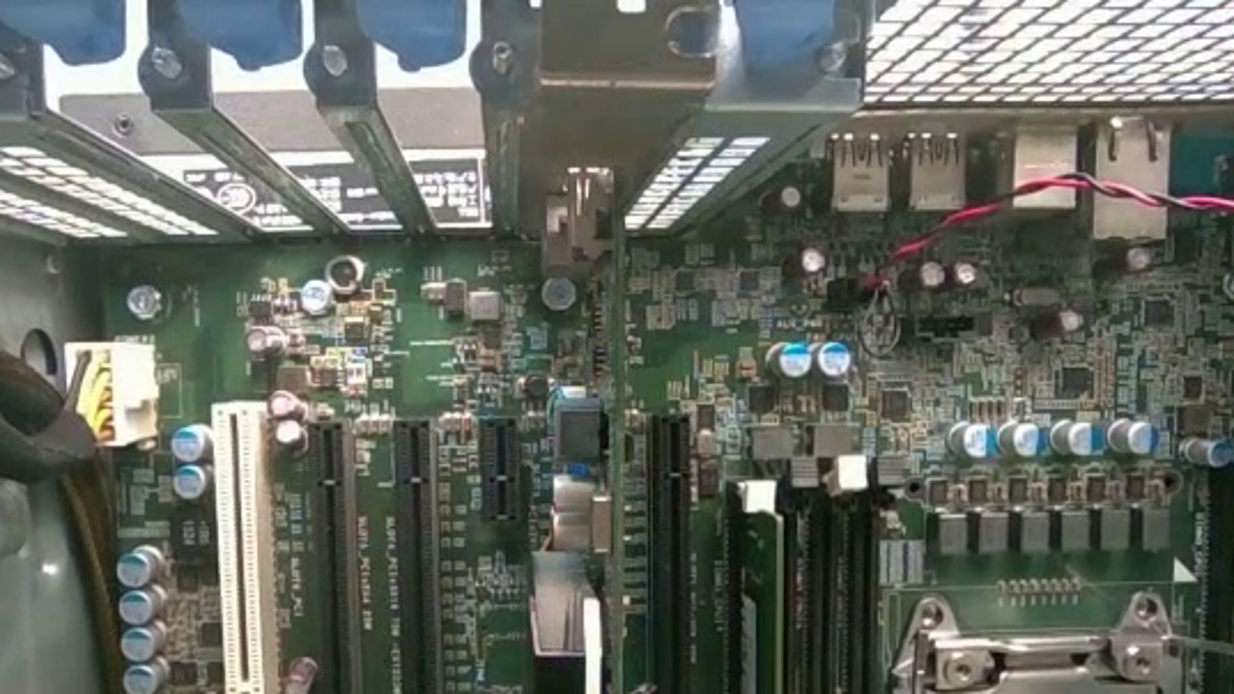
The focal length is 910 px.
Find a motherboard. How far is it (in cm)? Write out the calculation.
Pixel: (890, 518)
Edges: (123, 596), (1232, 518)
Size in pixels = √((1232 - 123)² + (596 - 518)²) = 1112 px
Real size ≈ 27.7 cm
Depth = focal length · real size / size in pixels = 910 · 27.7 / 1112 = 22.7 cm
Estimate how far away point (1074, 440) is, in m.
0.220
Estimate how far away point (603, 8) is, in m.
0.103
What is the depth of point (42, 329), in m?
0.203
